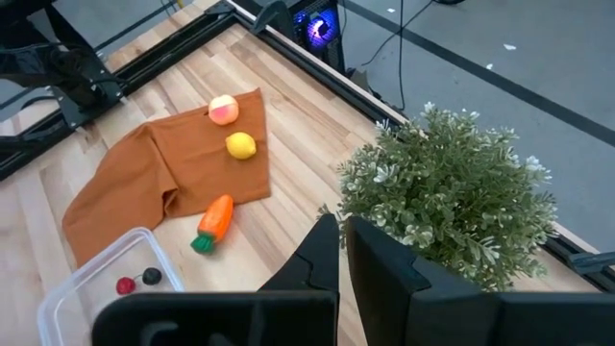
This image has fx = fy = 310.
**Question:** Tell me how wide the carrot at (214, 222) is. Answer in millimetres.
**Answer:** 38

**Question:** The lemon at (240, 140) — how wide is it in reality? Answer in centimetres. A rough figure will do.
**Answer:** 5

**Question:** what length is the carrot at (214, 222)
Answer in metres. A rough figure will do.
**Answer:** 0.09

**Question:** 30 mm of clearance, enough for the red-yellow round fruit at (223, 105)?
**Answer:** No.

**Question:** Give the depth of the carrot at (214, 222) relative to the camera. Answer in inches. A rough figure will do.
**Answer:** 18

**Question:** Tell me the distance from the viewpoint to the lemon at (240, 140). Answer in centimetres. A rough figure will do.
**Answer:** 50

